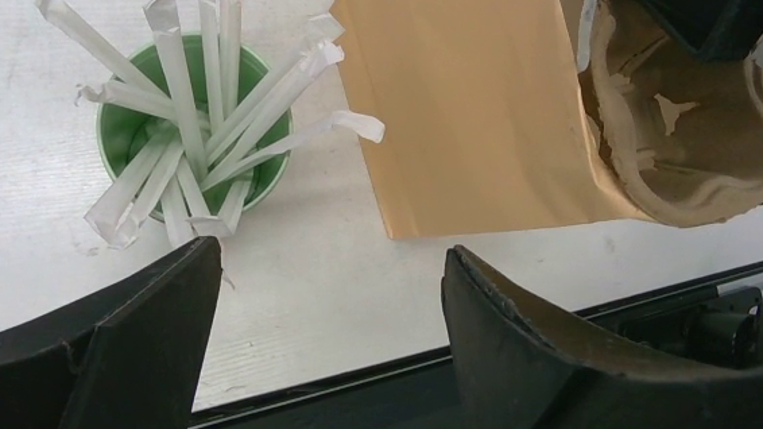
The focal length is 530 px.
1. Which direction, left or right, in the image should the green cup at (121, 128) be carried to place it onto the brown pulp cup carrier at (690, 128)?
right
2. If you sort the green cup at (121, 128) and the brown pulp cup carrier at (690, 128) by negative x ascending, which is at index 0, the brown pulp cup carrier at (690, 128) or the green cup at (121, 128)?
the brown pulp cup carrier
